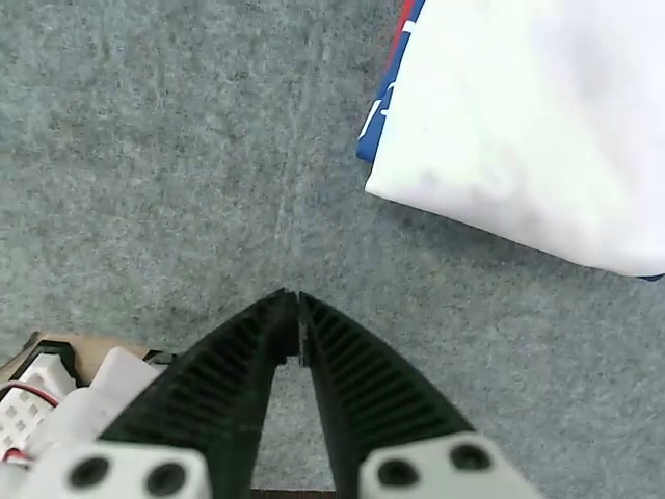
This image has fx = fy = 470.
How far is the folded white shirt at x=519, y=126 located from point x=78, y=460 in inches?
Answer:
7.7 inches
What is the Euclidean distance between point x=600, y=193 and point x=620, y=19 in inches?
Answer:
2.8 inches
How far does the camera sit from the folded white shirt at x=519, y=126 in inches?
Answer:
8.0 inches
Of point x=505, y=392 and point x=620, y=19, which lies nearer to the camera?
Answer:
Point x=620, y=19
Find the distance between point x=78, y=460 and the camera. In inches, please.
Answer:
2.9 inches
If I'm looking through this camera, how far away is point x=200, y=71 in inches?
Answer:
9.0 inches
